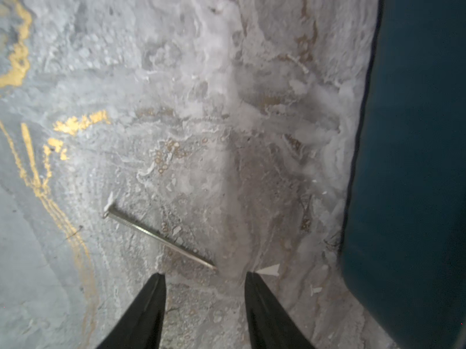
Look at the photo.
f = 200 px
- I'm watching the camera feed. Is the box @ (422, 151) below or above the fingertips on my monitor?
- The box @ (422, 151) appears above the fingertips in the camera image.
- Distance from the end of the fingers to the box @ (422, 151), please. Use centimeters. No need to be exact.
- Around 11 centimetres to the box @ (422, 151).
